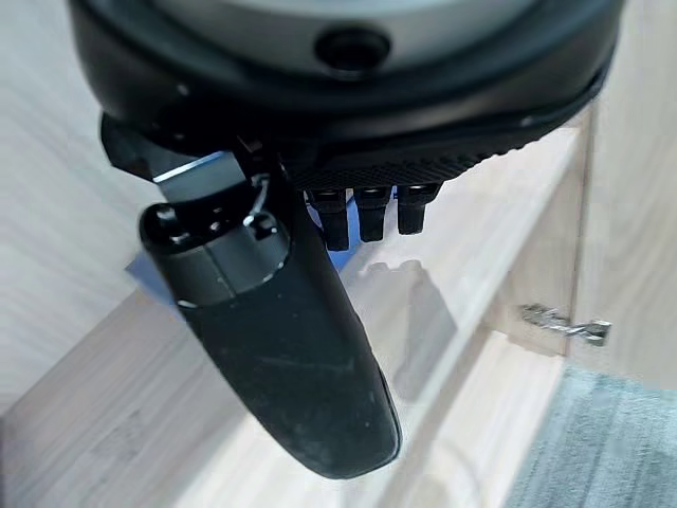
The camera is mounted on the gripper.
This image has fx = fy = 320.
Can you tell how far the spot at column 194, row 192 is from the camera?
Roughly 0.06 m from the viewpoint.
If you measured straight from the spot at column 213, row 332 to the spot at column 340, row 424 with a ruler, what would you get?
Around 0.05 m, point to point.
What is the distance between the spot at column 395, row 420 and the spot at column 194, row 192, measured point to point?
Looks like 0.11 m.
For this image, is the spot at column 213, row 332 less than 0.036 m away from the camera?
No.
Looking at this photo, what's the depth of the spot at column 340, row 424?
About 0.10 m.
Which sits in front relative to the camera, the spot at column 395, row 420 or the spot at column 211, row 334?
Pretty sure it's the spot at column 211, row 334.
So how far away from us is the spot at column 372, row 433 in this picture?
It's roughly 0.11 m from the lens.
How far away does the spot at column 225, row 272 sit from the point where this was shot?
I'd say 0.06 m.
